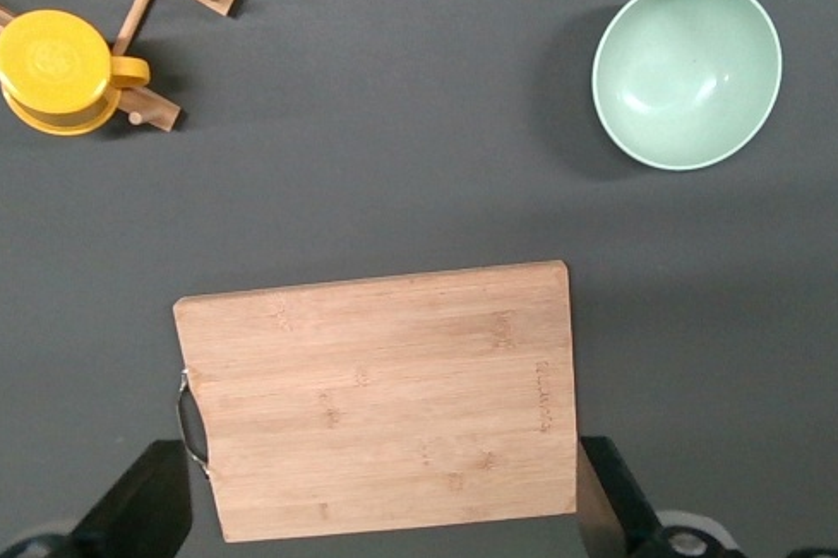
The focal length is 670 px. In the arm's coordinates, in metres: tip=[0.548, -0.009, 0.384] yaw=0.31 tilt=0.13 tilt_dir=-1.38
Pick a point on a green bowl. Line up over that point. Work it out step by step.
Green bowl: at (689, 60)
Where the gripper would land: (421, 202)
Offset right in the picture ≈ 0.209 m
Offset up in the picture ≈ 0.108 m
Picture right, in the arm's axes = (cos(yaw), sin(yaw)) = (cos(0.31), sin(0.31)) = (0.952, 0.305)
Picture up, in the arm's axes = (-sin(yaw), cos(yaw)) = (-0.305, 0.952)
Move = offset right × picture right + offset up × picture up = 0.209 × (0.952, 0.305) + 0.108 × (-0.305, 0.952) = (0.166, 0.167) m
Goal = tip + move = (0.548, -0.009) + (0.166, 0.167) = (0.714, 0.158) m
Length of the move = √(0.166² + 0.167²) = 0.235 m
Already lined up (within 0.02 m)? 0.235 ≥ 0.02, so no
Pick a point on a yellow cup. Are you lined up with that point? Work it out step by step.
Yellow cup: at (62, 77)
Where the gripper would land: (421, 202)
Offset right in the picture ≈ -0.223 m
Offset up in the picture ≈ 0.105 m
Picture right, in the arm's axes = (cos(yaw), sin(yaw)) = (cos(0.31), sin(0.31)) = (0.952, 0.305)
Picture up, in the arm's axes = (-sin(yaw), cos(yaw)) = (-0.305, 0.952)
Move = offset right × picture right + offset up × picture up = -0.223 × (0.952, 0.305) + 0.105 × (-0.305, 0.952) = (-0.244, 0.032) m
Goal = tip + move = (0.548, -0.009) + (-0.244, 0.032) = (0.304, 0.023) m
Length of the move = √((-0.244)² + 0.032²) = 0.246 m
Lined up (within 0.02 m)? 0.246 ≥ 0.02, so no
